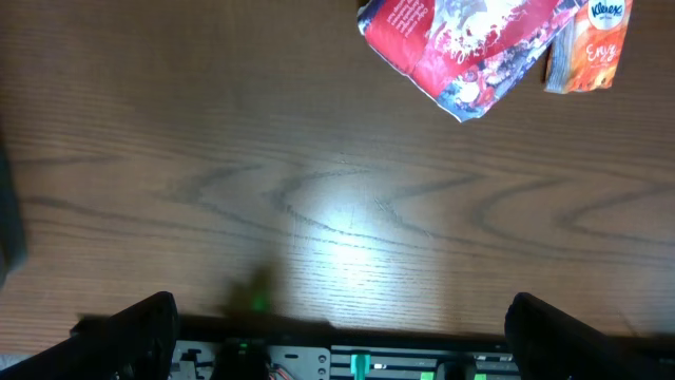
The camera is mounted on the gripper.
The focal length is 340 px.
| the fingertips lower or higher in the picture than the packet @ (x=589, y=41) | Lower. |
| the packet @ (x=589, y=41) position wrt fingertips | Right by 19.5 centimetres; up by 6.0 centimetres; forward by 21.9 centimetres. |
